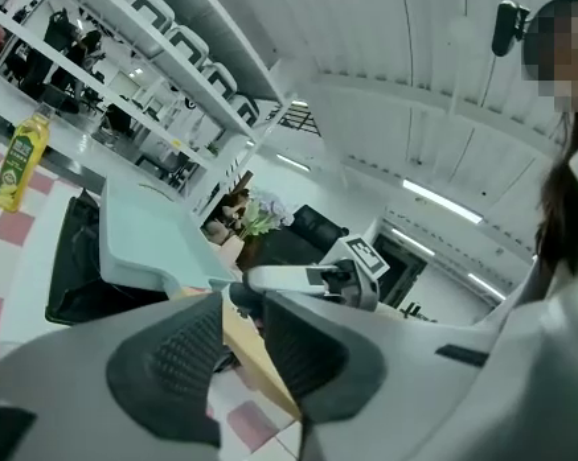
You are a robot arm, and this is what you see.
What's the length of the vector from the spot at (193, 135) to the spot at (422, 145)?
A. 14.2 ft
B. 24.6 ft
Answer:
A. 14.2 ft
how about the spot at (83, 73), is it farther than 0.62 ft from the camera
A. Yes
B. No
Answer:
A. Yes
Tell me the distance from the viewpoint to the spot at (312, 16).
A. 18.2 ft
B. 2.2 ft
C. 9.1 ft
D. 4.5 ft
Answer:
D. 4.5 ft
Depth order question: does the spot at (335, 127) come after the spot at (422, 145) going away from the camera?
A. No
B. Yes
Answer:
B. Yes
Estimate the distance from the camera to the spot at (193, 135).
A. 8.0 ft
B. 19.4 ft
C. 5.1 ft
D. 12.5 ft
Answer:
D. 12.5 ft
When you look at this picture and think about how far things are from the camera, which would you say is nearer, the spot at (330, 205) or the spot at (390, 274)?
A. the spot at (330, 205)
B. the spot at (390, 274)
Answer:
A. the spot at (330, 205)
